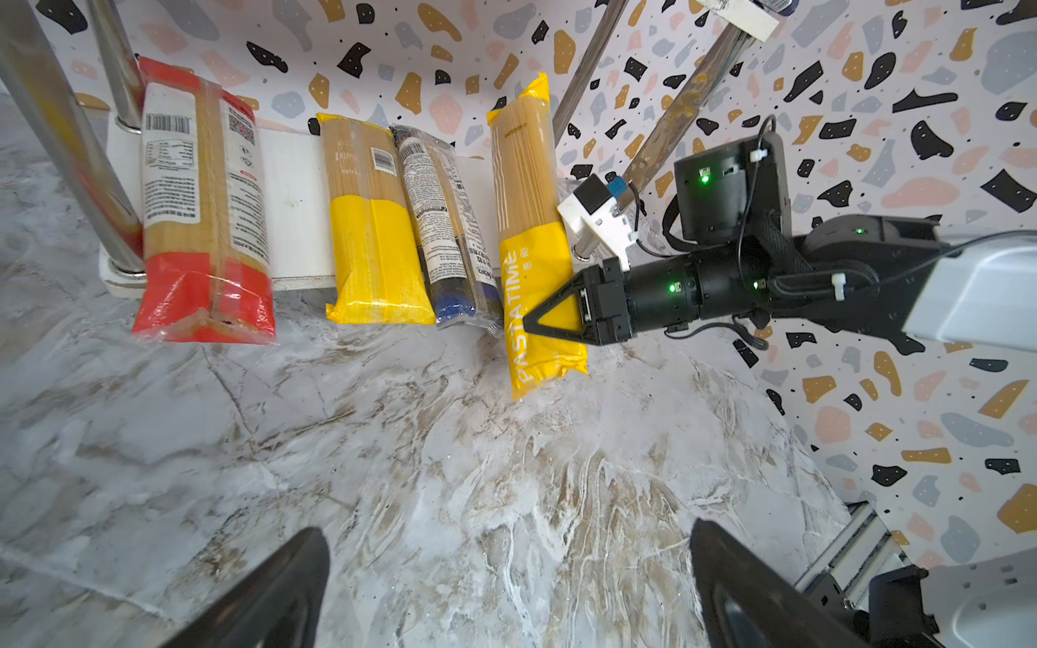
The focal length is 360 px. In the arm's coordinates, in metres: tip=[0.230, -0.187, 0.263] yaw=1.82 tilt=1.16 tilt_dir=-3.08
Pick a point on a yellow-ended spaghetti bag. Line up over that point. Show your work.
Yellow-ended spaghetti bag: pixel (534, 244)
Where the gripper would land: (374, 613)
Gap right in the image ≈ 0.071 m
Gap up in the image ≈ 0.267 m
Image right, in the arm's axes = (cos(yaw), sin(yaw)) = (cos(1.82), sin(1.82)) = (-0.247, 0.969)
Image up, in the arm's axes = (-sin(yaw), cos(yaw)) = (-0.969, -0.247)
Move = gap right × image right + gap up × image up = 0.071 × (-0.247, 0.969) + 0.267 × (-0.969, -0.247) = (-0.276, 0.003) m
New position = tip + move = (0.230, -0.187) + (-0.276, 0.003) = (-0.046, -0.184) m
Length of the move = √((-0.276)² + 0.003²) = 0.276 m
Lined up before the move (within 0.02 m)? 0.276 ≥ 0.02, so no
